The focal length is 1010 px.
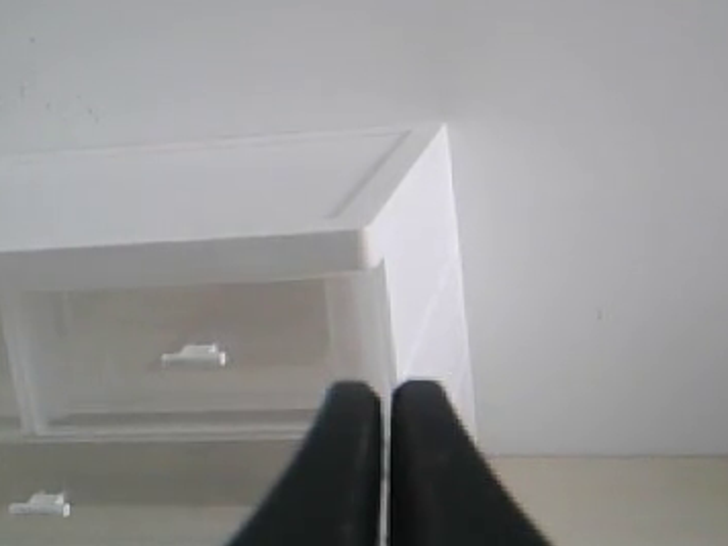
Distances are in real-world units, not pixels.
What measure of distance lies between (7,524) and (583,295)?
14.30 inches

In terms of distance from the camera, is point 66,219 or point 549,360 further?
point 549,360

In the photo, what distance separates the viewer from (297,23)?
2.117 ft

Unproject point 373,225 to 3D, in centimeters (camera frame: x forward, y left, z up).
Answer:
(42.8, -0.4, 2.0)

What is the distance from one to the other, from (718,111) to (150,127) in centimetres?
37.5

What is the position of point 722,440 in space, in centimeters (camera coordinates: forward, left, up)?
(66.1, -23.3, -10.8)

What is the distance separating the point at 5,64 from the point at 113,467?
0.342m

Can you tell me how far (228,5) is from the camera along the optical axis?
0.652 m

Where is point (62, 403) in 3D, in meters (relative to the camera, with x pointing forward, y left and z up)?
(0.502, 0.145, -0.062)

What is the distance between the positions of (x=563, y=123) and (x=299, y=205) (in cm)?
22.3

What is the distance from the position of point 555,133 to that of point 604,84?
0.043 metres

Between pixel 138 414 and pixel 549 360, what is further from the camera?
pixel 549 360

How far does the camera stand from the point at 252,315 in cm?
46.2

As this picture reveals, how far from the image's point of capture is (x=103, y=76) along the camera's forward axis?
691 mm

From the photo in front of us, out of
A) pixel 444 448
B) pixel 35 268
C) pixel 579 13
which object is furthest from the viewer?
pixel 579 13

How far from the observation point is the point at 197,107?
2.237ft

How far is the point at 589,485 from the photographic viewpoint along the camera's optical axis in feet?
2.101

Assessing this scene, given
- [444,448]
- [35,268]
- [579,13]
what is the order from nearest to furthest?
[444,448] < [35,268] < [579,13]

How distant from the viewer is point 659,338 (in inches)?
25.70

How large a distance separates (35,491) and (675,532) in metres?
0.343

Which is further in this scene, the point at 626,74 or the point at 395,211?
the point at 626,74

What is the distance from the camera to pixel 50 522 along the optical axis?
1.696 feet

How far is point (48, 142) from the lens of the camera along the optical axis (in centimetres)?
71.8
